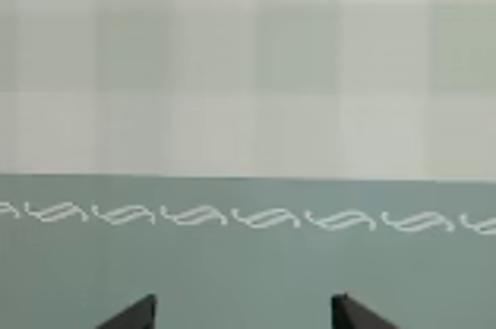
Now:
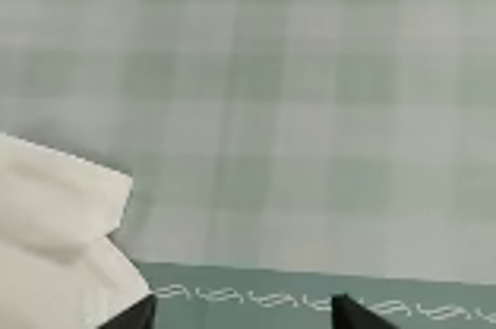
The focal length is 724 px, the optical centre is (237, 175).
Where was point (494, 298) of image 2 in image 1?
[484, 201]
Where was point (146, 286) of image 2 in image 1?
[30, 206]
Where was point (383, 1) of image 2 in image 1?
out of view
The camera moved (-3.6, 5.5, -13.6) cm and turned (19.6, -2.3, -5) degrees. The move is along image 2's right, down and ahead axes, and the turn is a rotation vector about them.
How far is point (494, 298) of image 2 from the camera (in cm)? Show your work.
Match in image 1: (484, 201)
Lens distortion: small
Without the rotation = (484, 201) rotated by (-19.6, 2.3, 5) degrees = (524, 491)
Parallax in y = 491 − 298 = 193 px
Pixels from centre = 491 − 175 = 316 px
Depth = (focal length × move down − pixels from centre × move ahead) ÷ parallax = (724 × 5.5 − 316 × (-13.6)) ÷ 193 = (3982 − (-4297.6)) ÷ 193 = 8279.6 ÷ 193 = 42.9 cm
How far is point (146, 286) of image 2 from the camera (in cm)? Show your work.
Match in image 1: (30, 206)
Lens distortion: small
Without the rotation = (30, 206) rotated by (-19.6, 2.3, 5) degrees = (34, 447)
Parallax in y = 447 − 286 = 161 px
Pixels from centre = 447 − 175 = 272 px
Depth = (focal length × move down − pixels from centre × move ahead) ÷ parallax = (724 × 5.5 − 272 × (-13.6)) ÷ 161 = (3982 − (-3699.2)) ÷ 161 = 7681.2 ÷ 161 = 47.7 cm
